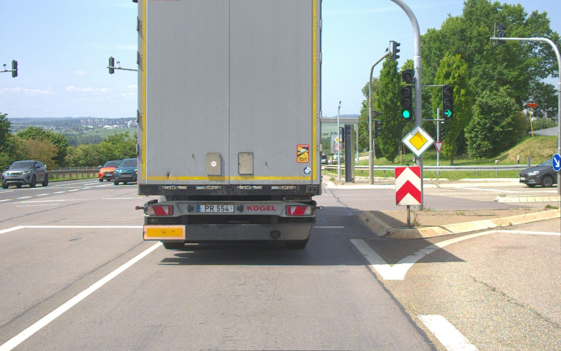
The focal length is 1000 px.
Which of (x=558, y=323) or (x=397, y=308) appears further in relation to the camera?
(x=397, y=308)

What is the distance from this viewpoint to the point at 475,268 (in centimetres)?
1403

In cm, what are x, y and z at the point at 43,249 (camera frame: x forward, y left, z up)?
(1633, 383, -126)

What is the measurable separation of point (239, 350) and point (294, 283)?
14.0 feet

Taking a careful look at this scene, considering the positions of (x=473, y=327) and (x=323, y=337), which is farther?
(x=473, y=327)

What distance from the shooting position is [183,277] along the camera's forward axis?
12924 mm

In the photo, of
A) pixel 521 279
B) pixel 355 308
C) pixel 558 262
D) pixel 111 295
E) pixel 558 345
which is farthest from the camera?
pixel 558 262

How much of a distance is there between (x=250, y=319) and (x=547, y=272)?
5824 mm

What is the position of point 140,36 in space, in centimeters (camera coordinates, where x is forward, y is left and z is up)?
(1328, 184, 179)

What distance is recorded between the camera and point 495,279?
1281 centimetres

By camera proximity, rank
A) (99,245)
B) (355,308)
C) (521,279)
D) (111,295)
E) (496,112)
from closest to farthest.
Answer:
(355,308)
(111,295)
(521,279)
(99,245)
(496,112)

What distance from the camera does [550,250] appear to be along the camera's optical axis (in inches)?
671

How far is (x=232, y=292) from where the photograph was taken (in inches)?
449

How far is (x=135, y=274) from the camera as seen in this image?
13.1 metres

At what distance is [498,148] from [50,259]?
63.2 m

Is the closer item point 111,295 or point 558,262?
point 111,295

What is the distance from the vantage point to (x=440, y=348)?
26.2ft

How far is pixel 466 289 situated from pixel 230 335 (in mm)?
4119

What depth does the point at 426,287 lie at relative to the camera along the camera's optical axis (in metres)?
11.9

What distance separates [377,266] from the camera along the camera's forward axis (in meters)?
14.1

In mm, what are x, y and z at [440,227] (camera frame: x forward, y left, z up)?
(19519, -3152, -1078)

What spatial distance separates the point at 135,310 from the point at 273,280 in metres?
2.96

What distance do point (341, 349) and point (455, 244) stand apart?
405 inches
